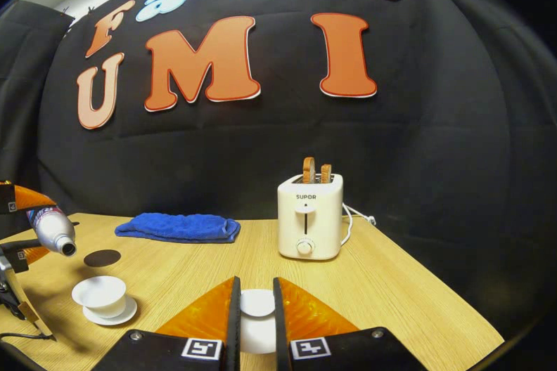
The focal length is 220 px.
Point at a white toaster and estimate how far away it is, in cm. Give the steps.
Location: (309, 201)
Edge pixels: (278, 217), (342, 216)
Size in pixels = √((342 − 278)² + (217 − 216)²) = 64 px
True size ≈ 11.8 cm
Depth = focal length × true size / size in pixels = 220 × 11.8 / 64 = 40.6 cm
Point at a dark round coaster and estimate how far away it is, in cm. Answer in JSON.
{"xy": [103, 257], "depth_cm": 41.1}
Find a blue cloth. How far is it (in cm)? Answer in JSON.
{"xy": [153, 225], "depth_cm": 56.7}
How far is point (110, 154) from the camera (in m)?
0.692
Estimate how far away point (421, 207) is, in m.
0.506
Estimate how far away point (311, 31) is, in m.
0.453
